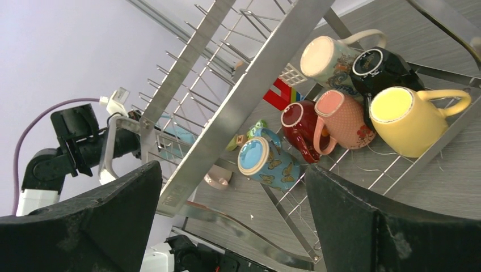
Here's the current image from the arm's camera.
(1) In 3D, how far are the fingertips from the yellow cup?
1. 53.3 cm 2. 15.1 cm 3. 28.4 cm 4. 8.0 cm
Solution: 3
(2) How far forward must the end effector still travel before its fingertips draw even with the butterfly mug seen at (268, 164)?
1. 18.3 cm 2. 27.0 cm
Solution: 1
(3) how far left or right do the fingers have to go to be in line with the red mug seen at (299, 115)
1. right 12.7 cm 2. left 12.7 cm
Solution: 1
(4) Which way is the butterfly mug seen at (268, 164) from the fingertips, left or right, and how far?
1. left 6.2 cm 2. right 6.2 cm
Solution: 2
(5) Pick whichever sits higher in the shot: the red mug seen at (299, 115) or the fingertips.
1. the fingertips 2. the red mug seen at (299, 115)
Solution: 2
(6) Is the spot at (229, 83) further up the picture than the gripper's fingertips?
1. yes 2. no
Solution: 1
